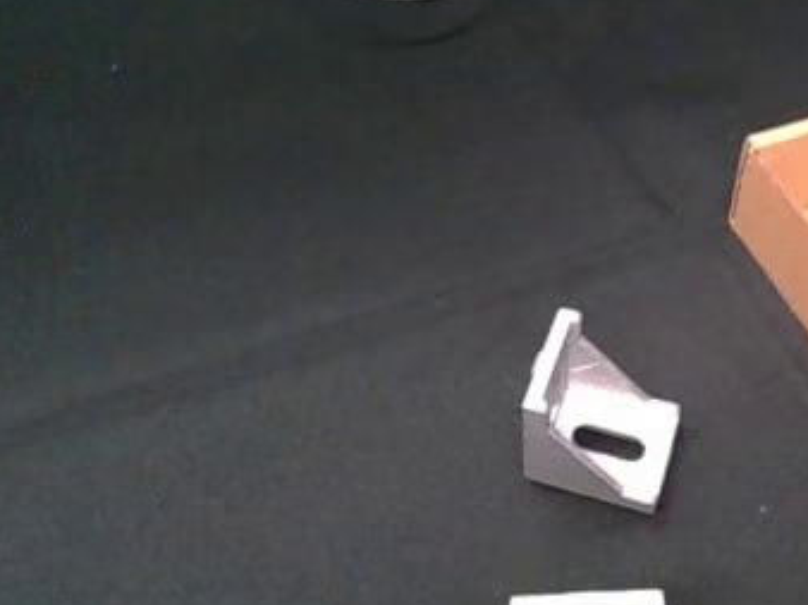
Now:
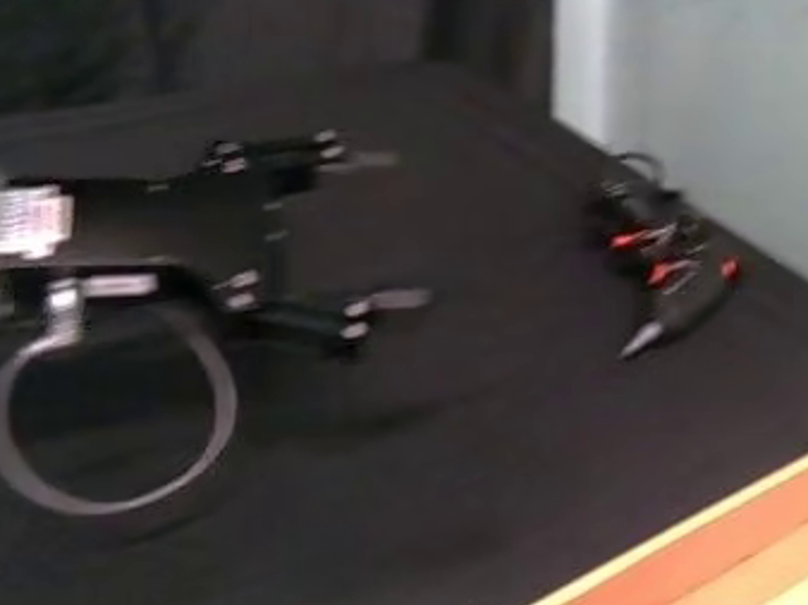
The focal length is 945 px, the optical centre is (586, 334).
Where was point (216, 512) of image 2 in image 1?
[484, 29]
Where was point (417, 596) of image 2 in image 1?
[672, 124]
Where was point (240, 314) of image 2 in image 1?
out of view
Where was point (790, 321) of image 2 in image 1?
out of view
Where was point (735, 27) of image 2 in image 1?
out of view
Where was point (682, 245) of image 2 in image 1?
out of view
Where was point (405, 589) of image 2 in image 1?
[661, 116]
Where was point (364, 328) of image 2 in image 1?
out of view
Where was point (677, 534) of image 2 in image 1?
out of view
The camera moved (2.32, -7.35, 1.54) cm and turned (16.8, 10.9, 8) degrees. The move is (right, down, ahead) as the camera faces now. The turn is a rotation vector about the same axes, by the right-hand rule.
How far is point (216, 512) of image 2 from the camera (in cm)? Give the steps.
Match in image 1: (484, 29)
Lens distortion: small
With the camera's turn undone = (484, 29) rotated by (-16.8, -10.9, -8) degrees = (282, 339)
Shift in y = 339 − 512 = -173 px
Pixels from centre = 339 − 334 = 5 px
Depth = (focal length × move down − pixels from centre × move ahead) / shift = (945 × (-7.35) − 5 × 1.54) / (-173) = (-6945.75 − 7.7) / (-173) = -6953.45 / (-173) = 40.2 cm
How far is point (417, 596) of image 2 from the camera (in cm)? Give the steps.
Match in image 1: (672, 124)
Lens distortion: small
With the camera's turn undone = (672, 124) rotated by (-16.8, -10.9, -8) degrees = (481, 407)
Shift in y = 407 − 596 = -189 px
Pixels from centre = 407 − 334 = 73 px
Depth = (focal length × move down − pixels from centre × move ahead) / shift = (945 × (-7.35) − 73 × 1.54) / (-189) = (-6945.75 − 112.42) / (-189) = -7058.17 / (-189) = 37.3 cm
